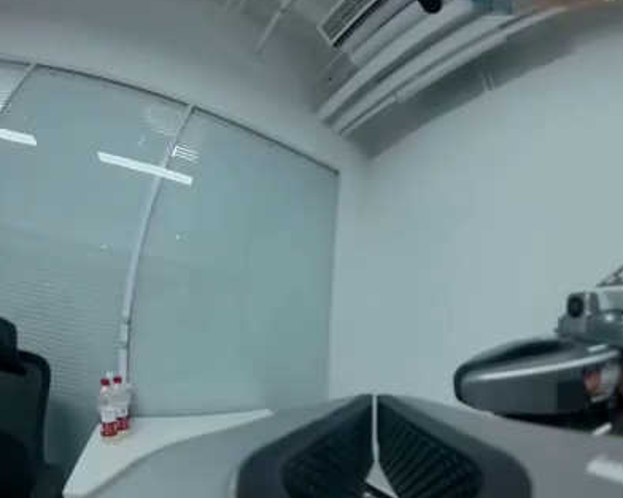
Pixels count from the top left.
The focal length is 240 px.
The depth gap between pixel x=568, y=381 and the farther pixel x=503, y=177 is 80.4cm.
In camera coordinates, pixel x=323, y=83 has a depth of 174.4cm.
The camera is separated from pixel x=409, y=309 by 113.0cm.
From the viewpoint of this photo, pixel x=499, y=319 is 73.6cm away.
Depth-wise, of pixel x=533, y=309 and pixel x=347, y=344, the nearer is pixel x=533, y=309.
